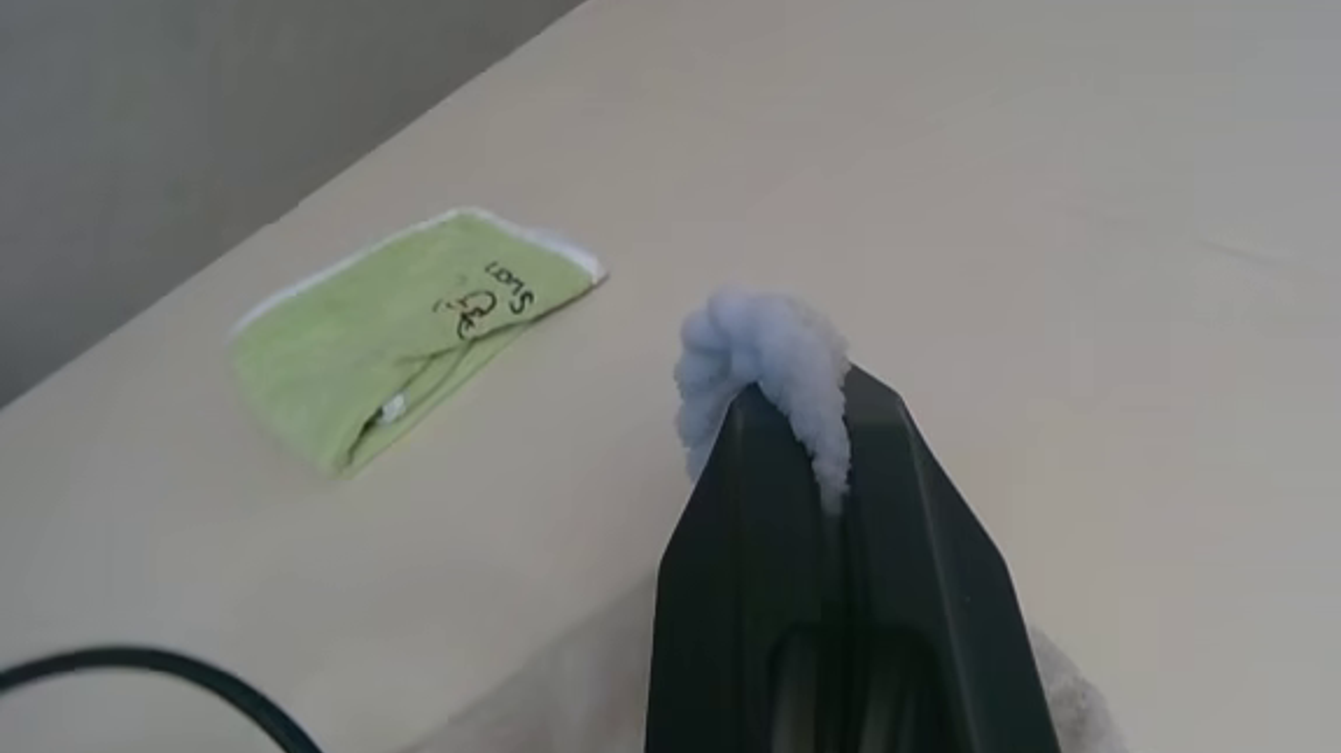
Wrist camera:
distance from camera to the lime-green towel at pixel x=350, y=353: 47 cm
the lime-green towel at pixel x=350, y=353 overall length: 17 cm
